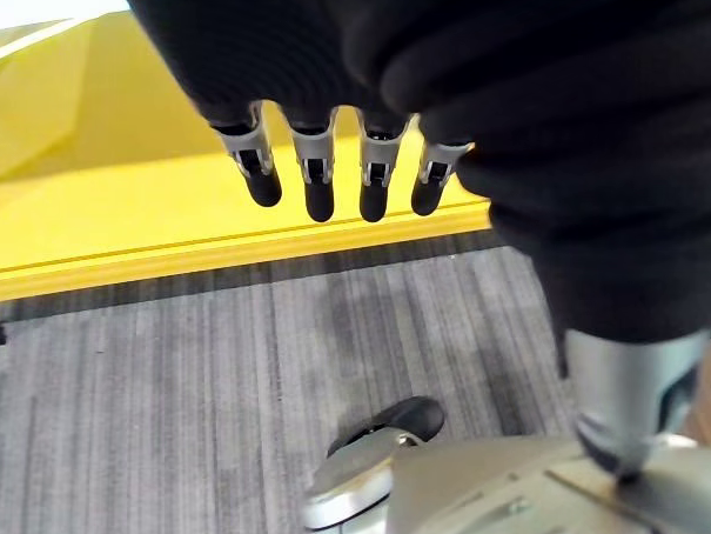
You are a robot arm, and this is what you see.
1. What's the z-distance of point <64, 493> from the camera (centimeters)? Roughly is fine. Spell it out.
Fifty-five centimetres.
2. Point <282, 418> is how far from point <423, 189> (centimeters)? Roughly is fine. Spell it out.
Fifty-one centimetres.
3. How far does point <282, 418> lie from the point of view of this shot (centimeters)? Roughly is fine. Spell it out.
Fifty-seven centimetres.
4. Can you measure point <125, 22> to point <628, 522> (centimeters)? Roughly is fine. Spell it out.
Eighty-three centimetres.
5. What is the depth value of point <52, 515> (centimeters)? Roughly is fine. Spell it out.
Fifty-four centimetres.
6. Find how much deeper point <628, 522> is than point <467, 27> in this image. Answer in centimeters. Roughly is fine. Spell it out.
Six centimetres.
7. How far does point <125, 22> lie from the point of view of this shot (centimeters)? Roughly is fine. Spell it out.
Sixty-two centimetres.
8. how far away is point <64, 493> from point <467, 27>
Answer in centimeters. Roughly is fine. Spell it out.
Seventy-eight centimetres.
